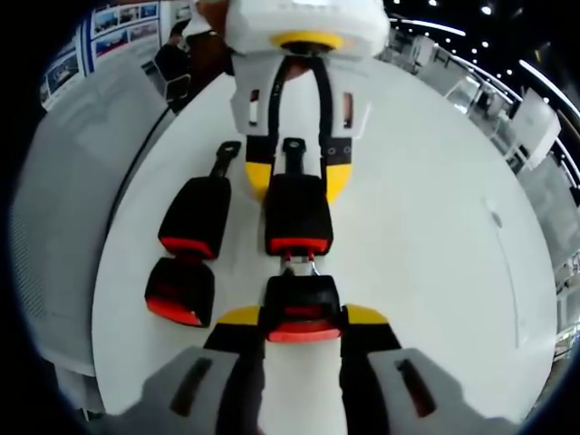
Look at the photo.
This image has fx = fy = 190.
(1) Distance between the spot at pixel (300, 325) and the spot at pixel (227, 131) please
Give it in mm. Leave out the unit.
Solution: 259
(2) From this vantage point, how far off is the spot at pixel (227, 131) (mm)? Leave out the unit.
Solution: 242
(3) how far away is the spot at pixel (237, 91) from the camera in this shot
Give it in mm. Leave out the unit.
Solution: 101
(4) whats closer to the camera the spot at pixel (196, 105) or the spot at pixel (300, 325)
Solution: spot at pixel (300, 325)
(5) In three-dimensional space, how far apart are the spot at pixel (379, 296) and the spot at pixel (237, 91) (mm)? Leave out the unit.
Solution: 190
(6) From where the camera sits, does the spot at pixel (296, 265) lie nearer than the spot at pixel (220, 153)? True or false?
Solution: True
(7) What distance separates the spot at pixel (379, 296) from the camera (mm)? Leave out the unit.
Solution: 142
